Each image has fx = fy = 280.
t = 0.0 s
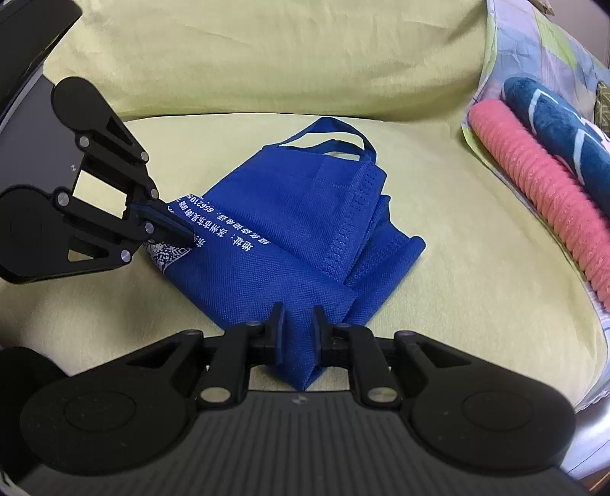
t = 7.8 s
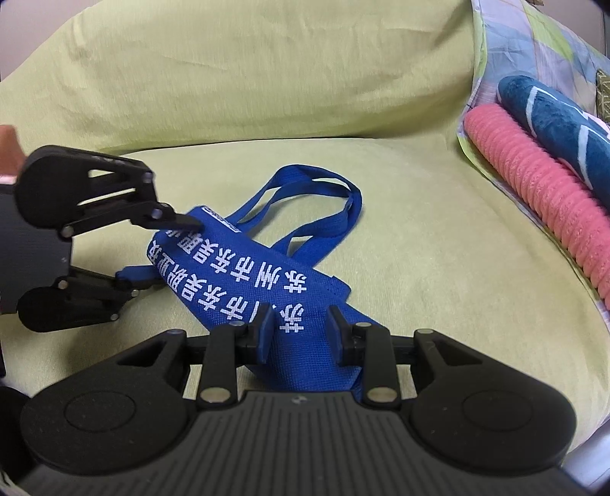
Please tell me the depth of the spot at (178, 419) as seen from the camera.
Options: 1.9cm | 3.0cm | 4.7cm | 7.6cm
4.7cm
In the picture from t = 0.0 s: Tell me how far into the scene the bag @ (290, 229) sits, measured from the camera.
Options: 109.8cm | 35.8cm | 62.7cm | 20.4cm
20.4cm
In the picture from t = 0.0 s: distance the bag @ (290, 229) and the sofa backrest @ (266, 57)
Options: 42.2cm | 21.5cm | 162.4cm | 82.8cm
42.2cm
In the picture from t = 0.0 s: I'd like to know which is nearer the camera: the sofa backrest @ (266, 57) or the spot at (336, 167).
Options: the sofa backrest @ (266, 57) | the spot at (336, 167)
the spot at (336, 167)
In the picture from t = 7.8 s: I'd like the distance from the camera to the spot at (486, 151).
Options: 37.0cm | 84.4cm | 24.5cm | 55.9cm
37.0cm
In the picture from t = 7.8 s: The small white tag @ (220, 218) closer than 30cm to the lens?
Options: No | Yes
Yes
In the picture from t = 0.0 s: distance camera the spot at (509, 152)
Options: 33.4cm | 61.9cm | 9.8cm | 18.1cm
33.4cm
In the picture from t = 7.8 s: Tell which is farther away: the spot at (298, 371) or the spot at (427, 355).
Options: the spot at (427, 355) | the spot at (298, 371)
the spot at (298, 371)
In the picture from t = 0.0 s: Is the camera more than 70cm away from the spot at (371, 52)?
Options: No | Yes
No
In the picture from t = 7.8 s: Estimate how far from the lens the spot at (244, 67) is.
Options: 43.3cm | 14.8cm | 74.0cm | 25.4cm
43.3cm
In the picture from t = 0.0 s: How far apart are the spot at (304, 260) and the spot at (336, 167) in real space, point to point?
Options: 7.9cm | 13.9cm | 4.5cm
7.9cm
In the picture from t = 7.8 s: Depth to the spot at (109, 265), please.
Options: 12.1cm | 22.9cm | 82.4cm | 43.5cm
22.9cm
